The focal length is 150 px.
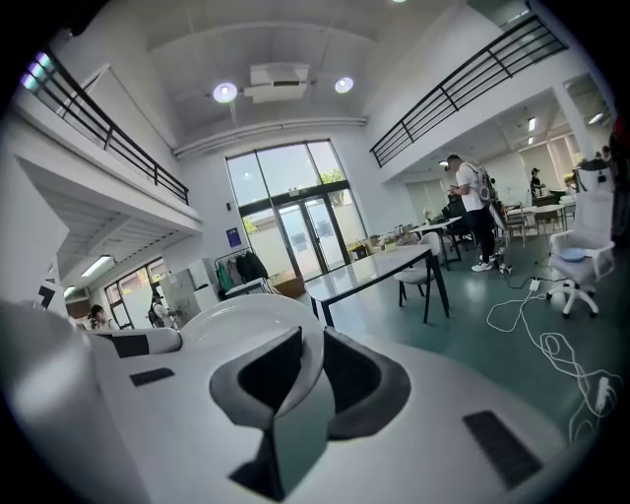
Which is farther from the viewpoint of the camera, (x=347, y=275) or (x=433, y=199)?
(x=433, y=199)

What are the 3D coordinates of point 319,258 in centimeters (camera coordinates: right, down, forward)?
(13.3, 11.1, 419.9)

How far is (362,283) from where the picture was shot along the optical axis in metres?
0.913

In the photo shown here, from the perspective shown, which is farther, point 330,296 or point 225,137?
point 225,137

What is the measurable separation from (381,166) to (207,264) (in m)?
5.918

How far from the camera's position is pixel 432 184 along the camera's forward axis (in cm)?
540.0

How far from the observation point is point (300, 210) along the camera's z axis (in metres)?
4.138

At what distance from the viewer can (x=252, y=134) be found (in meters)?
3.305

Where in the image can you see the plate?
[242, 318]

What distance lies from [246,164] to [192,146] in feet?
5.191

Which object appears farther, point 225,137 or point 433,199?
point 433,199

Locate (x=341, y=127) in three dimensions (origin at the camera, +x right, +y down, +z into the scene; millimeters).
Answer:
(921, -4448, 4234)

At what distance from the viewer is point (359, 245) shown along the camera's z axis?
168.20 inches

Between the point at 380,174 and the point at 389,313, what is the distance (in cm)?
474.8

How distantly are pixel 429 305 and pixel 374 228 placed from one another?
338.2 cm

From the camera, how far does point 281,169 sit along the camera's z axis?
401.7 cm

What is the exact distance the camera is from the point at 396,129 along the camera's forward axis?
3.266m

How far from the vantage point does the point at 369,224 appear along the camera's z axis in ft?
14.327
